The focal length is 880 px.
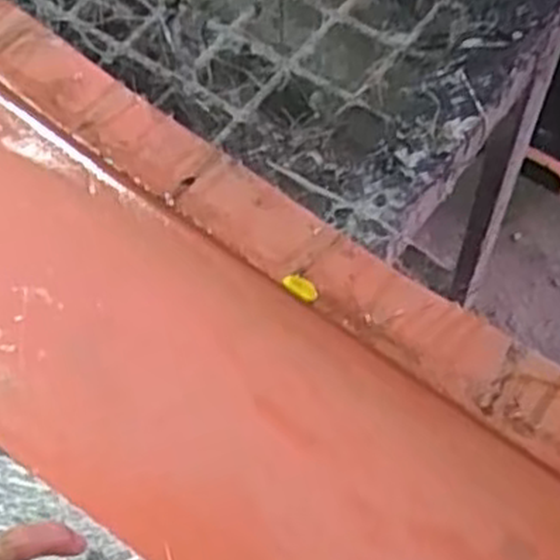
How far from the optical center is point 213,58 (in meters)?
0.620

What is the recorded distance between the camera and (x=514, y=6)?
60.4cm

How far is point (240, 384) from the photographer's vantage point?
1.447 feet

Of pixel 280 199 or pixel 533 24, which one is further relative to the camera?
pixel 533 24

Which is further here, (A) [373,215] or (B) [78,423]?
(A) [373,215]

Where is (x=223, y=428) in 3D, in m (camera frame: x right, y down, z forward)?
(-0.028, 0.073, 0.436)

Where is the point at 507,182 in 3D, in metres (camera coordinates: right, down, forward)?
(0.228, -0.098, 0.883)

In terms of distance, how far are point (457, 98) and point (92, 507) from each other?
33.7 cm

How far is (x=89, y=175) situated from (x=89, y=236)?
3.5 centimetres

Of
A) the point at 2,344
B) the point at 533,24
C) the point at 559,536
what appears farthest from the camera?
the point at 533,24

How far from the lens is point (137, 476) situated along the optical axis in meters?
0.432

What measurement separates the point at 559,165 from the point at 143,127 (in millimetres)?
994

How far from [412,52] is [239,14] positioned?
0.422 feet

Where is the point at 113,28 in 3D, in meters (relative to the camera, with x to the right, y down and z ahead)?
(-0.121, -0.183, 0.650)

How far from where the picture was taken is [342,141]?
0.572m

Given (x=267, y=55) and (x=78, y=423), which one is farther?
(x=267, y=55)

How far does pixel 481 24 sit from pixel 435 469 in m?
0.325

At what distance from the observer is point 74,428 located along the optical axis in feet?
1.440

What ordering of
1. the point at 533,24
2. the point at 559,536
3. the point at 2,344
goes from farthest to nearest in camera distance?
the point at 533,24
the point at 2,344
the point at 559,536

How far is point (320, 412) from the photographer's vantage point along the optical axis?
434mm

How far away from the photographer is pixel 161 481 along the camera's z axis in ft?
1.410

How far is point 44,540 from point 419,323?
7.95 inches

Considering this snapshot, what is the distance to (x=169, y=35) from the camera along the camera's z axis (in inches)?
25.05
